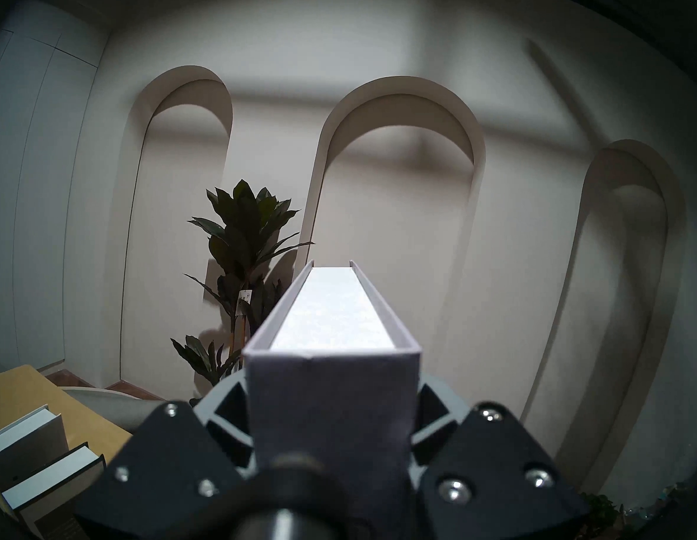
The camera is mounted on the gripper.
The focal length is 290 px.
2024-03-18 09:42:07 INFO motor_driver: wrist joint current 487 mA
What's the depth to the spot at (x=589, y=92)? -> 118 centimetres
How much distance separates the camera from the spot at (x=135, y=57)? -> 147 centimetres
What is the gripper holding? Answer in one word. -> Book
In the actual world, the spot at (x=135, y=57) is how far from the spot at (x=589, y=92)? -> 264 centimetres
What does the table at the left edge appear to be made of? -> It looks like it is made of wood.
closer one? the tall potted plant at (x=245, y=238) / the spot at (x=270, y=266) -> the tall potted plant at (x=245, y=238)
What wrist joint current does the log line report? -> 487 mA
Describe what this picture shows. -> A gripper holds up an object in a room with a pale wall that has arched recesses, with a leafy green plant standing near the wall.
